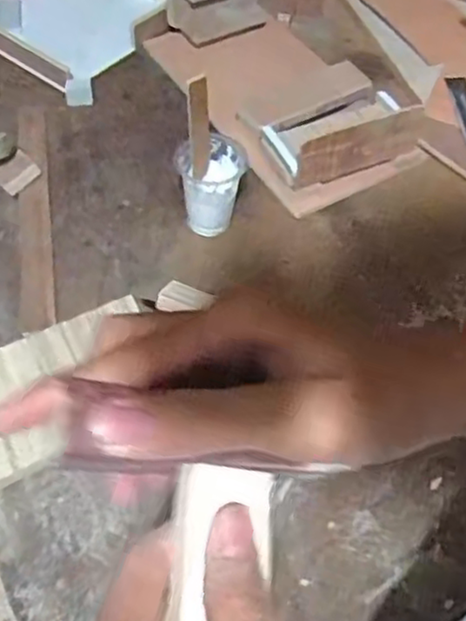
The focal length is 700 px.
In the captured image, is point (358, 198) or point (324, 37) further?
point (324, 37)

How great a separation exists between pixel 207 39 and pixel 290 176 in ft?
0.965

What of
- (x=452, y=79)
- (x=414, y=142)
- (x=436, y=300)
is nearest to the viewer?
(x=436, y=300)

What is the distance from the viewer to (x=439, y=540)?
557 millimetres

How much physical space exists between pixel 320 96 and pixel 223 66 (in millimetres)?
139

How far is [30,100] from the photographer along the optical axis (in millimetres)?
833

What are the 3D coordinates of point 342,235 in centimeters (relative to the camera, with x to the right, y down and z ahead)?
(11.5, -8.2, 72.8)

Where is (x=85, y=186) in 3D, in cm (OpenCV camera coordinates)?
(-16.4, -14.1, 76.2)

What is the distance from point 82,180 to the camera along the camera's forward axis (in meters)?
0.766

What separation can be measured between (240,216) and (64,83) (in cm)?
29.6

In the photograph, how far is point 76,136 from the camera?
2.628 ft

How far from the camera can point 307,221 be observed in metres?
0.731

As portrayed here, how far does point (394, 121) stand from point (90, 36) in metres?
0.492

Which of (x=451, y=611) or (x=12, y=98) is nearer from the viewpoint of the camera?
(x=451, y=611)

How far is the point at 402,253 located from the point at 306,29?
0.397 meters

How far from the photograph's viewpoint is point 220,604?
0.226 metres

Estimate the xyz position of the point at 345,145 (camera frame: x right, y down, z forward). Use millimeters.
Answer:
(118, -176, 716)

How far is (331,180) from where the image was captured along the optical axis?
73.9cm

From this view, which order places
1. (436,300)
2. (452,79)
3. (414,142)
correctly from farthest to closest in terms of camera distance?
1. (452,79)
2. (414,142)
3. (436,300)

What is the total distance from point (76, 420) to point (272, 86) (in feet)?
2.460

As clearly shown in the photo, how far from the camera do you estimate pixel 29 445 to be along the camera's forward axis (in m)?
0.583

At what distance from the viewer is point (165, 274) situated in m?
0.705
